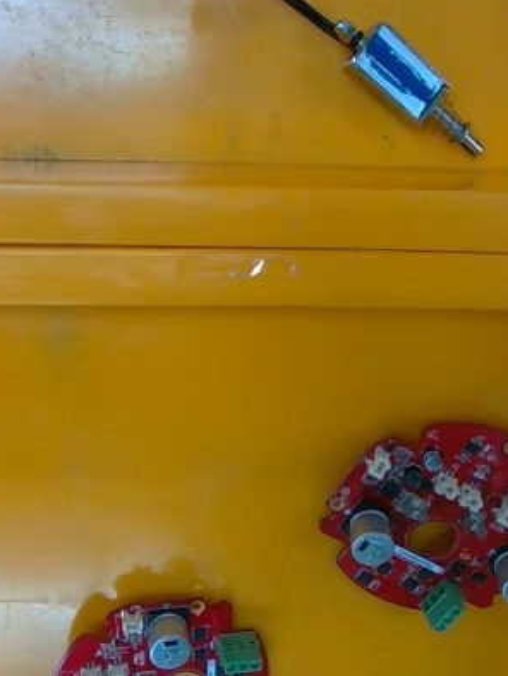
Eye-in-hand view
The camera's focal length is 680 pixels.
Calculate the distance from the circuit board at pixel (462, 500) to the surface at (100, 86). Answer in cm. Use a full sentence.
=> The vector from the circuit board at pixel (462, 500) to the surface at (100, 86) has a length of 19 cm.
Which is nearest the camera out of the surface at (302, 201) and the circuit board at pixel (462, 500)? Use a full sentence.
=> Comparing the surface at (302, 201) with the circuit board at pixel (462, 500), the nearer to the camera is the surface at (302, 201).
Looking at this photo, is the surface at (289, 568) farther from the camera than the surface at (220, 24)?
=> yes
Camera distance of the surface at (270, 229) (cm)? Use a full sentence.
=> From the viewpoint of this photo, the surface at (270, 229) is 17 cm away.
